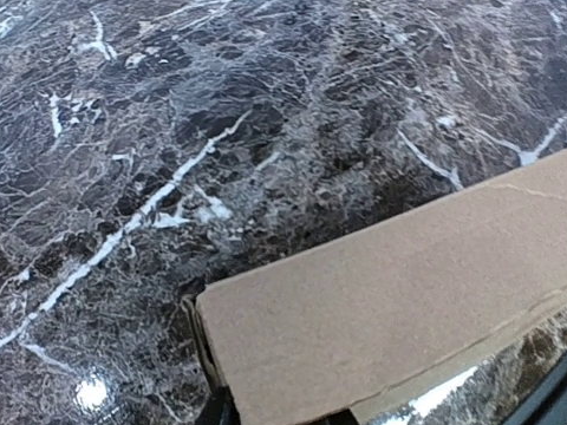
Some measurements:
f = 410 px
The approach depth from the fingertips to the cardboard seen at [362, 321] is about 1.0 centimetres.
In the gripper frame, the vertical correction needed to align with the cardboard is 1.9 centimetres up.
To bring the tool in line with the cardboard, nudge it right.
